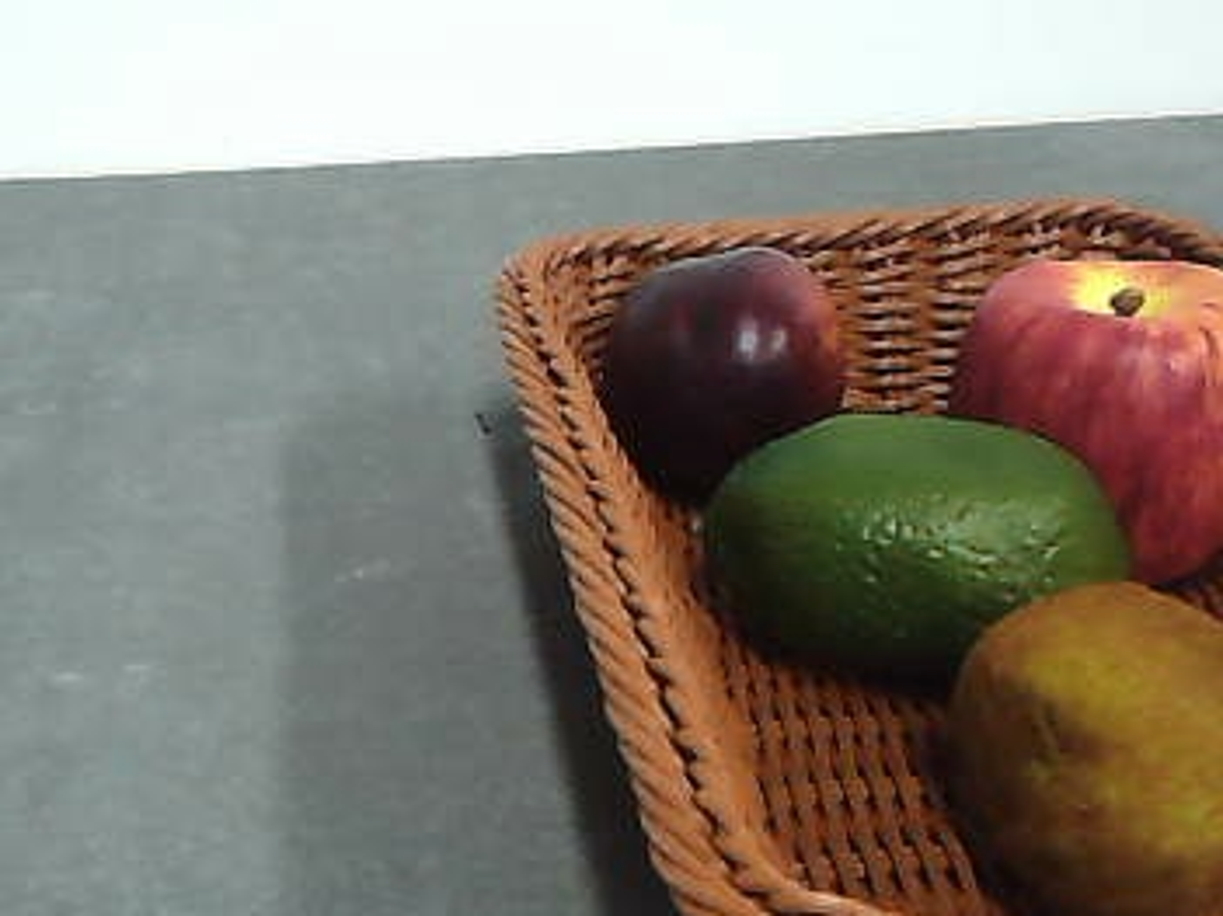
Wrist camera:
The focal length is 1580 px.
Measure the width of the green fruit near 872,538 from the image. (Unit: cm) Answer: Roughly 5.5 centimeters.
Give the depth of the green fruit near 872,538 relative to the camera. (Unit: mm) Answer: Roughly 313 millimeters.
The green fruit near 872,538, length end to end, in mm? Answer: Roughly 84 millimeters.
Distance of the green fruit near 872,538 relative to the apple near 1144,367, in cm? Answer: Roughly 7.4 centimeters.
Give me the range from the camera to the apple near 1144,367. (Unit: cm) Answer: Roughly 33.2 centimeters.
